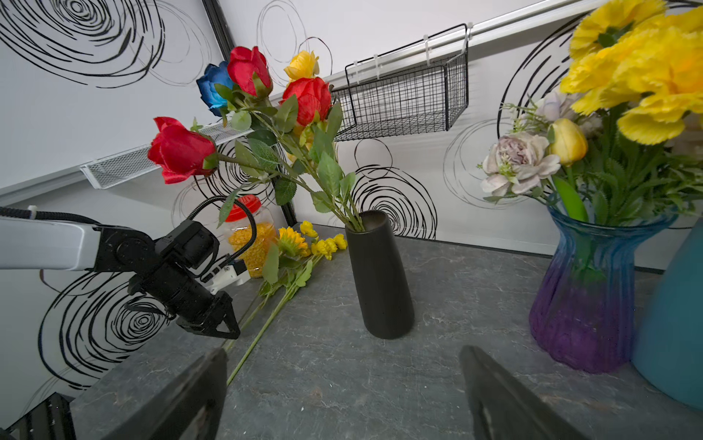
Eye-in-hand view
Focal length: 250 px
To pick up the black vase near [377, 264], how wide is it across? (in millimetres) 84 mm.
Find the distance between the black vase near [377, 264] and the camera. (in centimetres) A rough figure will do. 38 cm.
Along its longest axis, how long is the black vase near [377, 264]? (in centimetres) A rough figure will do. 22 cm.
